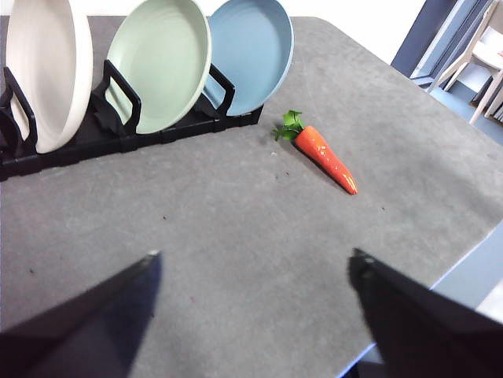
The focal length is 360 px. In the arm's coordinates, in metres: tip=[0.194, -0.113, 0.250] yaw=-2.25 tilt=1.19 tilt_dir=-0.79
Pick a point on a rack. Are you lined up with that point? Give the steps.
Rack: pixel (102, 135)
Going straight down, the gripper lands: below the image
Error right in the image ≈ -0.159 m
Error up in the image ≈ 0.327 m
Image right, in the arm's axes = (cos(yaw), sin(yaw)) = (cos(-2.25), sin(-2.25)) = (-0.628, -0.778)
Image up, in the arm's axes = (-sin(yaw), cos(yaw)) = (0.778, -0.628)
Move = error right × image right + error up × image up = -0.159 × (-0.628, -0.778) + 0.327 × (0.778, -0.628) = (0.354, -0.082) m
Goal = tip + move = (0.194, -0.113) + (0.354, -0.082) = (0.548, -0.195) m
Length of the move = √(0.354² + (-0.082)²) = 0.363 m
Lined up (within 0.02 m)? 0.363 ≥ 0.02, so no
